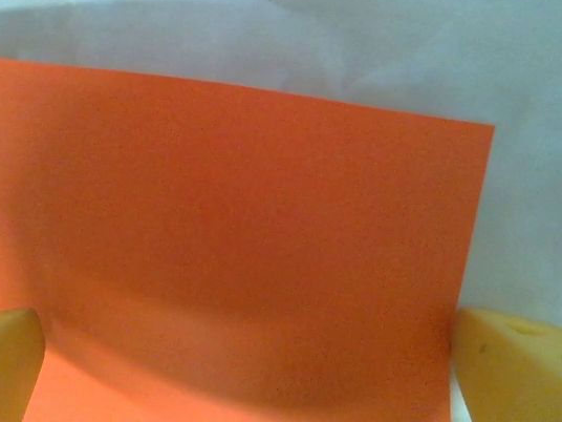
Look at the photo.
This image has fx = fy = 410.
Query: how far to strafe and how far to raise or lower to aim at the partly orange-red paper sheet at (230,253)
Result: 0.4 centimetres to the left, 1.4 centimetres up
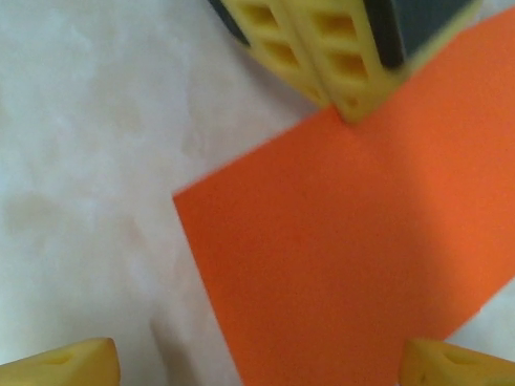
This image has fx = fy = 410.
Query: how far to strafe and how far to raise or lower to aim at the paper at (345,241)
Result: 2.6 centimetres to the right, 0.7 centimetres up
